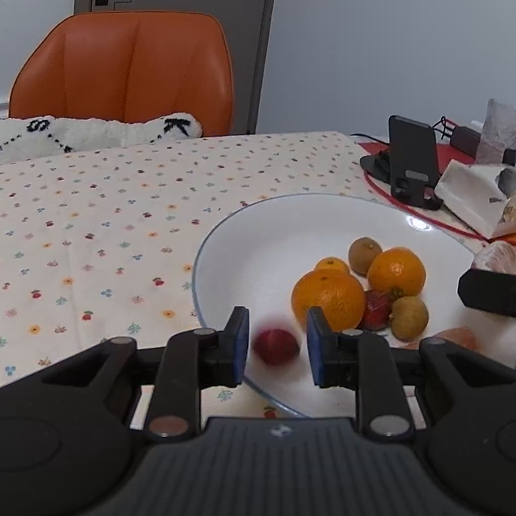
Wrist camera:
<question>Check which of the small red fruit and the white plate is farther from the camera.</question>
<answer>white plate</answer>
<question>What does the small red fruit measure across (m)? Leave out the unit.</question>
<answer>0.024</answer>
<question>What's the camera's distance to the orange chair (m)? Leave out the unit.</question>
<answer>0.674</answer>
